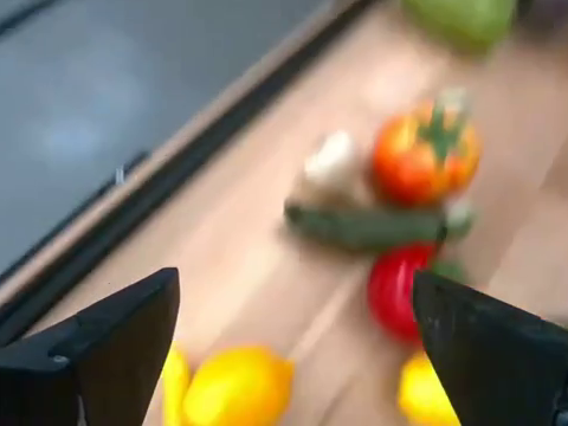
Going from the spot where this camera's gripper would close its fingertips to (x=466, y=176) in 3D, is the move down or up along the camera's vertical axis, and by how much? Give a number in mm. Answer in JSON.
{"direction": "up", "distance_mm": 47}

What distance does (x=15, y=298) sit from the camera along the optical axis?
0.827ft

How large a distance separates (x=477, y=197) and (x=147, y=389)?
1.124 ft

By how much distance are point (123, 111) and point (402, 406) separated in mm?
1235

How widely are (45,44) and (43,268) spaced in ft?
4.519

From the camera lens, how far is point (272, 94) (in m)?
0.355

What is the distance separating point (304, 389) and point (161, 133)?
1110 millimetres

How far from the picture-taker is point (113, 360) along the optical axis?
68 mm

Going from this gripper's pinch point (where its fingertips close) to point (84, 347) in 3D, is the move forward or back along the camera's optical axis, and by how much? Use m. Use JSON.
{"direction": "back", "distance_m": 0.050}

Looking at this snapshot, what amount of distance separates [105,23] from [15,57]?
330 millimetres

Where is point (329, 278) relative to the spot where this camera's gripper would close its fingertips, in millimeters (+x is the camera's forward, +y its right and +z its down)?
(191, 30, 31)

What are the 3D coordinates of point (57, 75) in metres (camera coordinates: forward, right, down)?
(1.249, -0.765, -0.465)

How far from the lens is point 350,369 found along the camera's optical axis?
276 mm

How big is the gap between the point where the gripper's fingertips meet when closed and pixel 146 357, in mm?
46

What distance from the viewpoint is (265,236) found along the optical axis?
1.009 feet

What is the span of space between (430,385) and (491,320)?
194mm

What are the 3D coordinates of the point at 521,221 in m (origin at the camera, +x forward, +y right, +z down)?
(0.349, 0.210, 0.008)

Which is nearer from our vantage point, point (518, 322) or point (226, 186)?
point (518, 322)

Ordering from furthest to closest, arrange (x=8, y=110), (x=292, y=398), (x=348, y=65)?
(x=8, y=110) > (x=348, y=65) > (x=292, y=398)

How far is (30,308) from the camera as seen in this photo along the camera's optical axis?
0.828 feet

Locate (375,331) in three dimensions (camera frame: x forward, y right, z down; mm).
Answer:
(290, 68, 89)

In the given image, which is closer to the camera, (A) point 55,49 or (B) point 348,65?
(B) point 348,65

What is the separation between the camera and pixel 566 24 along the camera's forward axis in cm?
42.7

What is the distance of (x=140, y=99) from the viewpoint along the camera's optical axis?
126.0 centimetres

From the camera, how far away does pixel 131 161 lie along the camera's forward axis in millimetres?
1162

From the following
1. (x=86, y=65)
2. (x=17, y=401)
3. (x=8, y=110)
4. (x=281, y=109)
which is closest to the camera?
(x=17, y=401)

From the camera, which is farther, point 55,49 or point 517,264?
point 55,49
